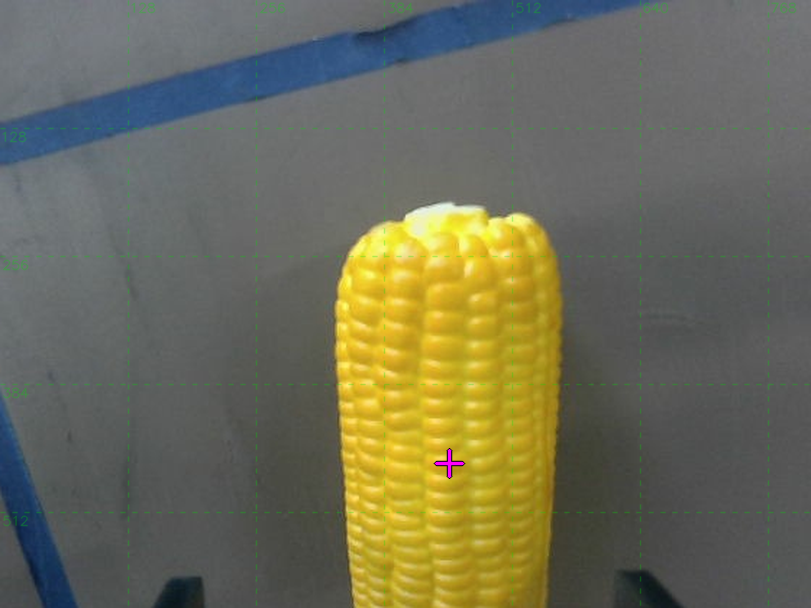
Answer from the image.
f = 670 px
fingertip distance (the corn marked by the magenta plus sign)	0.044 meters
